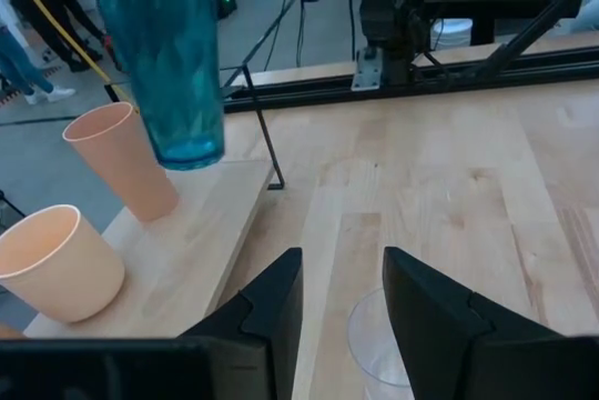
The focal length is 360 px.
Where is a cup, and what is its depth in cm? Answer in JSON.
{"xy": [50, 260], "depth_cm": 29.4}
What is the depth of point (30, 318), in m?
1.555
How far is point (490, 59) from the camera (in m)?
0.568
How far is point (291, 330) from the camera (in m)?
0.082
